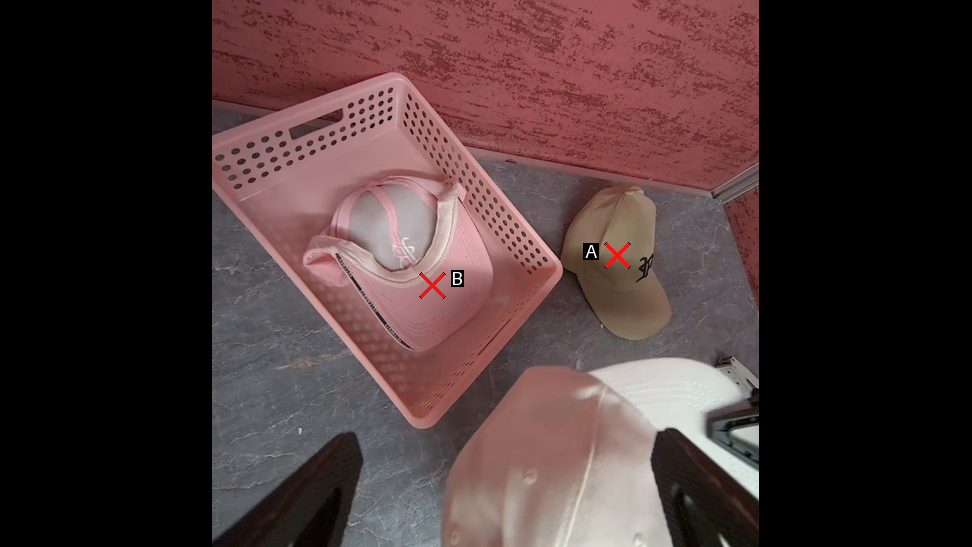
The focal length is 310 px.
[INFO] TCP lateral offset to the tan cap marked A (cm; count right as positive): +17.4
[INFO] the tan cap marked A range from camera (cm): 47.9
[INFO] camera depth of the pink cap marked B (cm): 40.2
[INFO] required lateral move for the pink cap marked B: left
